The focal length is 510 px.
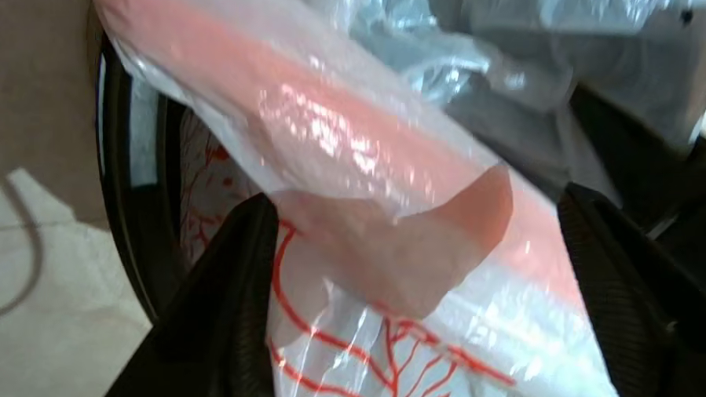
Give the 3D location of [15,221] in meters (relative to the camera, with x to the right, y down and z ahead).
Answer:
(-0.251, 0.018, 0.386)

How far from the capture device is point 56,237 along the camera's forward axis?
1.303ft

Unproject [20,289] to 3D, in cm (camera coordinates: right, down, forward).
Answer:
(-25.7, 7.1, 39.8)

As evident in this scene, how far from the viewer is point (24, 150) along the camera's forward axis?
0.37 m

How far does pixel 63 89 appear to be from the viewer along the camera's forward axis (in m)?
0.37

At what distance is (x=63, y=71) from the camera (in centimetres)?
36.7

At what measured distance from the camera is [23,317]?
1.321 ft

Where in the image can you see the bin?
(132, 253)

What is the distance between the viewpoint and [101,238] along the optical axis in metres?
0.41

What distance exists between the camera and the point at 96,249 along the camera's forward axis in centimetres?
41.1

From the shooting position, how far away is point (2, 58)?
1.158ft
